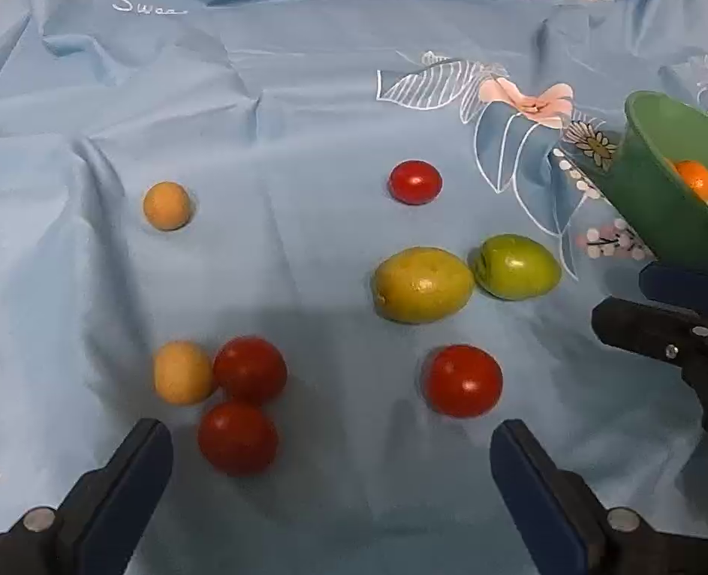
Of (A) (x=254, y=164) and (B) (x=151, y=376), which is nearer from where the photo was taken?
(B) (x=151, y=376)

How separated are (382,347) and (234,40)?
0.315m

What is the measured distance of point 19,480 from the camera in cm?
14.1

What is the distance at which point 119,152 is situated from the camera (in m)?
0.236

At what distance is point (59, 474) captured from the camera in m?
0.146

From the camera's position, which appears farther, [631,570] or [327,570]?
[327,570]

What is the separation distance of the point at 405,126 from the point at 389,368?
0.569 feet

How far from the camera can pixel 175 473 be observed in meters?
0.155

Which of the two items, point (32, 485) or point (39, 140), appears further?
point (39, 140)

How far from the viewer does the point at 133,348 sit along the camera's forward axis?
176 millimetres

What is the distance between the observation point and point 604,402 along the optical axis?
19.2 centimetres

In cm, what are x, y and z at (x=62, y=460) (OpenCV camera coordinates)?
(-11.7, 6.9, 14.9)

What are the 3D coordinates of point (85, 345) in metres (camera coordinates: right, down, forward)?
(-0.102, 0.022, 0.153)

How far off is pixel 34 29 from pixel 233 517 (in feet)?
1.523

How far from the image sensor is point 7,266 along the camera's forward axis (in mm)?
190

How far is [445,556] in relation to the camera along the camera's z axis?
147 millimetres

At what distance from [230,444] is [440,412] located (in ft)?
0.277

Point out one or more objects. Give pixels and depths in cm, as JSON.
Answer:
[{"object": "green fruit", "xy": [516, 266], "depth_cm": 21.2}, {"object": "green bowl", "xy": [673, 217], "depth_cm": 20.2}, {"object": "blue flowered cloth", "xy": [260, 97], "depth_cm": 26.1}, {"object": "yellow-green fruit", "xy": [423, 284], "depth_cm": 19.7}]
